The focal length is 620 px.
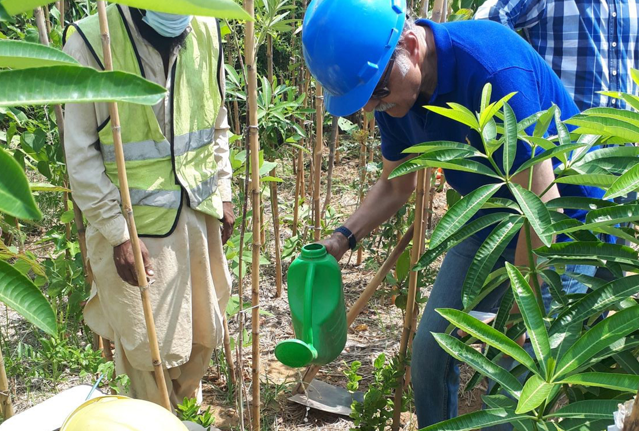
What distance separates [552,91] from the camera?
156 cm

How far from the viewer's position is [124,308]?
80.4 inches

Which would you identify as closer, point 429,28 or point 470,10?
point 429,28

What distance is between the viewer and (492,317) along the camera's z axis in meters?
1.73

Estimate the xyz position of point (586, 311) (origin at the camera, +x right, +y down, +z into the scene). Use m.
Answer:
(0.39, 0.14, 0.90)

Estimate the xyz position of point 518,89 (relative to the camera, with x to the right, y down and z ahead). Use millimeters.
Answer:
(449, -285, 1383)

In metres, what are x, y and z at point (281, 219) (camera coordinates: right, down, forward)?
(-0.21, 0.02, 3.43)

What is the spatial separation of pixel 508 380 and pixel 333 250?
98 cm

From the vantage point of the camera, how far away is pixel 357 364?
205cm

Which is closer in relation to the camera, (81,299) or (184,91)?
(184,91)

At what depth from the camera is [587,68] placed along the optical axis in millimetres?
2284

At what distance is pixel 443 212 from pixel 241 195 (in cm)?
160

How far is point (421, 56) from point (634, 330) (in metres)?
0.94

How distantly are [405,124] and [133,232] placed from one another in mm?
844

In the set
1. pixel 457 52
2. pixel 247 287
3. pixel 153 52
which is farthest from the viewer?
pixel 247 287

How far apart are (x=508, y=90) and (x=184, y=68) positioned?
42.3 inches

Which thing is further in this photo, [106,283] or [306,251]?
[106,283]

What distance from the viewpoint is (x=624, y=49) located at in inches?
90.8

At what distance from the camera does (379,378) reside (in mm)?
1967

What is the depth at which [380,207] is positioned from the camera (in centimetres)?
197

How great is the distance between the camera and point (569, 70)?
2.31 m

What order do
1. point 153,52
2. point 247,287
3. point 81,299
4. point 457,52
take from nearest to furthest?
point 457,52 → point 153,52 → point 81,299 → point 247,287

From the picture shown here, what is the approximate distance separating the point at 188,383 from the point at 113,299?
48cm
